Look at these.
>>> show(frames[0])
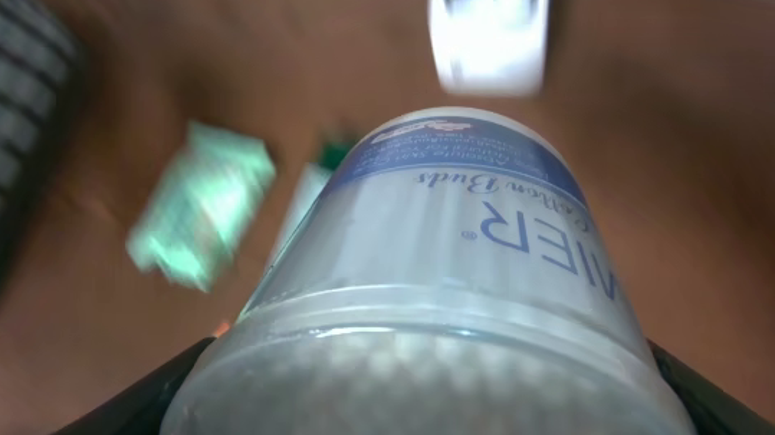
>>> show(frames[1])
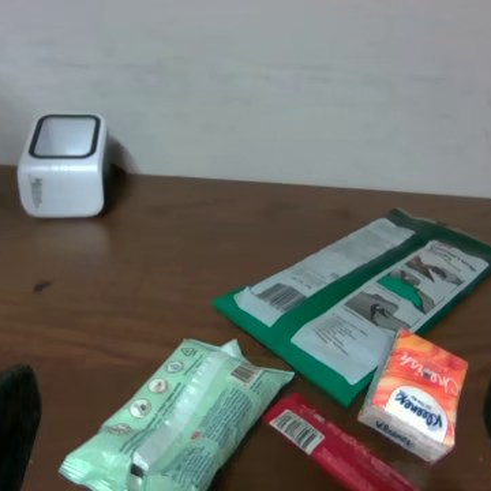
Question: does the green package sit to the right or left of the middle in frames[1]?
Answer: right

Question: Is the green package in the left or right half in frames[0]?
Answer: left

